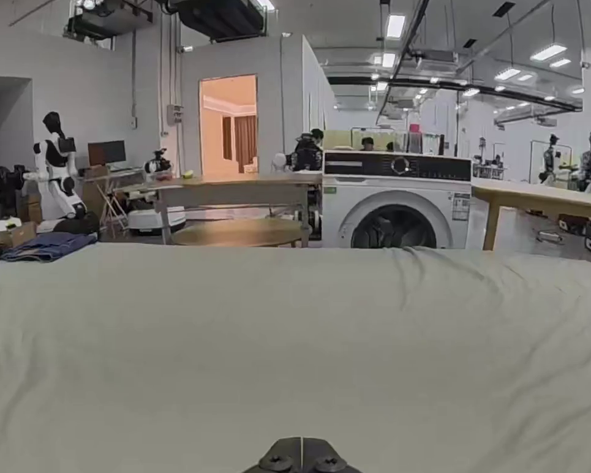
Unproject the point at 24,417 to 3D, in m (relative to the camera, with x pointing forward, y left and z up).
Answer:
(0.285, 0.320, -0.195)

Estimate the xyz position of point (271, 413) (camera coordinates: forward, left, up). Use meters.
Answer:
(0.327, 0.026, -0.182)

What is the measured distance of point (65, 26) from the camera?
4512 millimetres

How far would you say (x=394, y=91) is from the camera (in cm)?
729.9

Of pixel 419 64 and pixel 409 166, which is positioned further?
pixel 419 64

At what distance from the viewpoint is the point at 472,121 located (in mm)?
6875

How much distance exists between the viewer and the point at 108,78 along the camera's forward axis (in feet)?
17.38

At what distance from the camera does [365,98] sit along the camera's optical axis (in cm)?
762.1

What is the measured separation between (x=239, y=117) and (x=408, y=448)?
7.41 m

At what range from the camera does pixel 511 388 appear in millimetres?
334

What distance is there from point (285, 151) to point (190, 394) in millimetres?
6193

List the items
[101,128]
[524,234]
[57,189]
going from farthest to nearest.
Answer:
[101,128]
[524,234]
[57,189]

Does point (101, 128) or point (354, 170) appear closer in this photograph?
point (354, 170)

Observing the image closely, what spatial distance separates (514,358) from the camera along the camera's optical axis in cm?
39.5

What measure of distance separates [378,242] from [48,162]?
3596 millimetres

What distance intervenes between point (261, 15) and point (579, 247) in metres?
6.31

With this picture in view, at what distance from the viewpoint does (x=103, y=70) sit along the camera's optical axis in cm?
516.6

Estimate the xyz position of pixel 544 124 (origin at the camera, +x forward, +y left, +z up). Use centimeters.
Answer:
(614.9, -532.6, 263.5)

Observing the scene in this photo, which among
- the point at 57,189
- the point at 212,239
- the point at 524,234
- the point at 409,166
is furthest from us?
the point at 524,234

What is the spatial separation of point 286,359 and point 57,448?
295 millimetres

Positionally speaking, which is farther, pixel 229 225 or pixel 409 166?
pixel 229 225

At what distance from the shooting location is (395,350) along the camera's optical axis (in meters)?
0.44

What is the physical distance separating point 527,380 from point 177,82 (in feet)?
23.12
